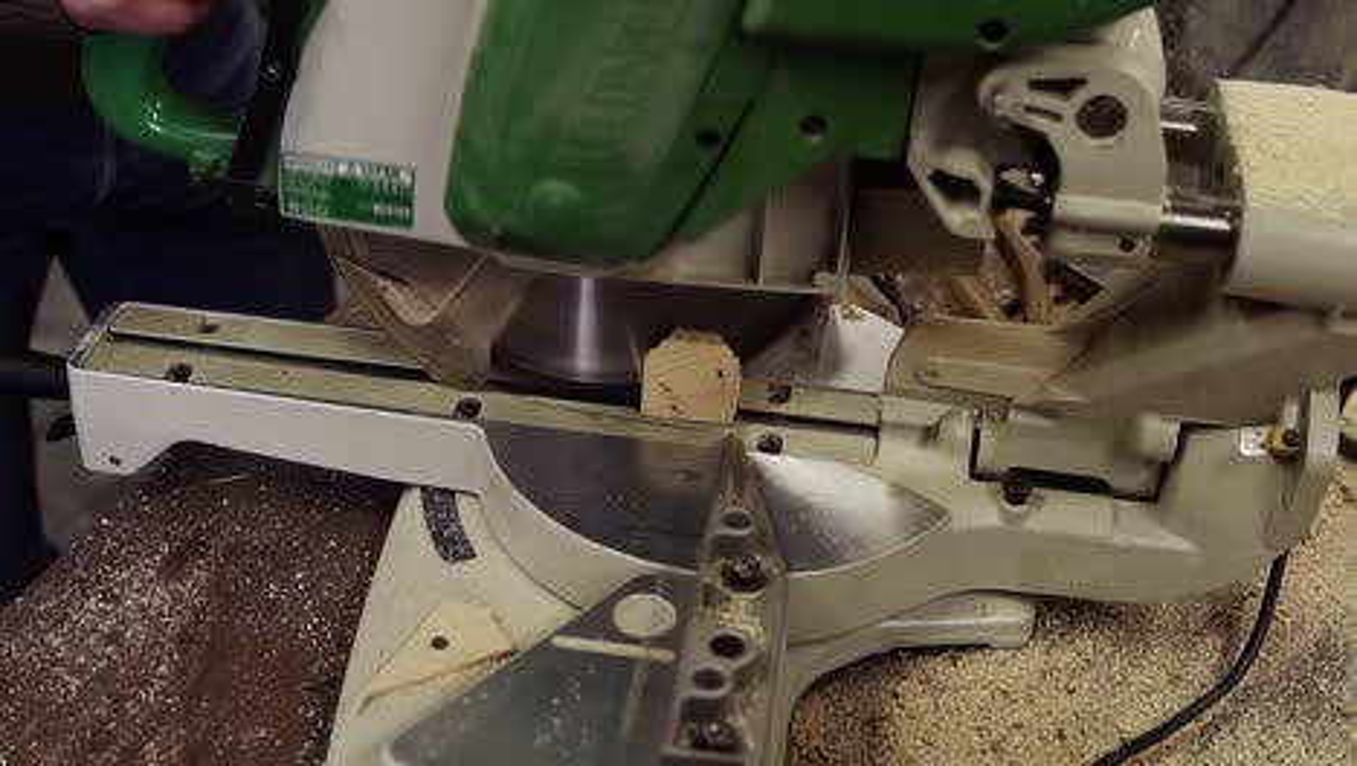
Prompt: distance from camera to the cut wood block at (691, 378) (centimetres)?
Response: The cut wood block at (691, 378) sits about 112.6cm away.

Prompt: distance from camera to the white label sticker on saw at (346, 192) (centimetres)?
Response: The white label sticker on saw at (346, 192) sits about 107.0cm away.

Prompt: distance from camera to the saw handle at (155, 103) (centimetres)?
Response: The saw handle at (155, 103) sits about 112.7cm away.

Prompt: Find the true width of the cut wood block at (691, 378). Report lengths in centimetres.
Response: I'd estimate 5.0cm.

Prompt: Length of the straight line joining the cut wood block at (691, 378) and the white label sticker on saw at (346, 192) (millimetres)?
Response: Somewhere around 202mm.

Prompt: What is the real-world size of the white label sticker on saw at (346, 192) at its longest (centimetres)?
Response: Somewhere around 6.5cm.

